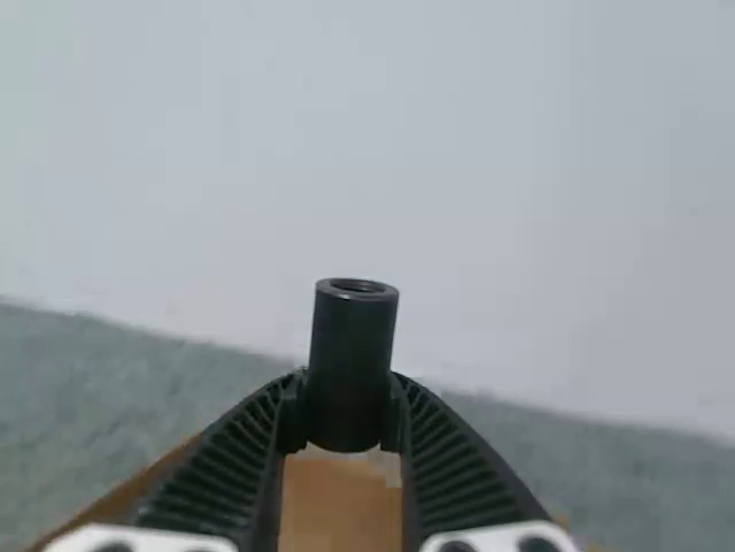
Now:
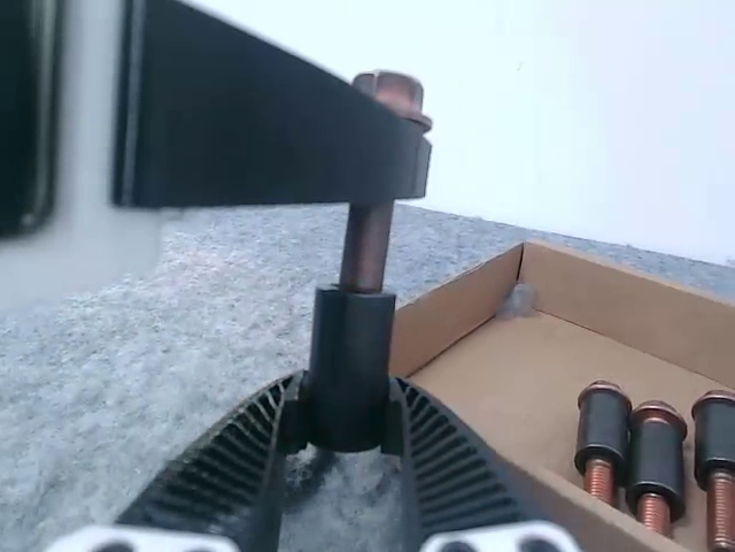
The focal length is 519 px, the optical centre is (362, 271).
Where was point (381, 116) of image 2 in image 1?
moved
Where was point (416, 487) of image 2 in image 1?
on the gripper
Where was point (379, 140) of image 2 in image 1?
moved
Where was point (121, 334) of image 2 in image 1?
out of view
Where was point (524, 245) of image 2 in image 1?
hidden
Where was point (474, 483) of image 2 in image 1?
on the gripper
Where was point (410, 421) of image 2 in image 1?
on the gripper
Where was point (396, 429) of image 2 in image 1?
on the gripper
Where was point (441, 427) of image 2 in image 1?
on the gripper
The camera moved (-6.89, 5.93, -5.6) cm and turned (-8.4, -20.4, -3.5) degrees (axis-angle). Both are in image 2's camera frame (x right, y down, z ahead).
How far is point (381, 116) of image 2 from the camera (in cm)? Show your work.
In image 1: it moved, so can't triangulate
Depth by eye ≈ 9.8 cm
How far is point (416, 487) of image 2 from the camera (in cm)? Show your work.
In image 1: it moves with the camera, so can't triangulate
Depth by eye ≈ 8.9 cm
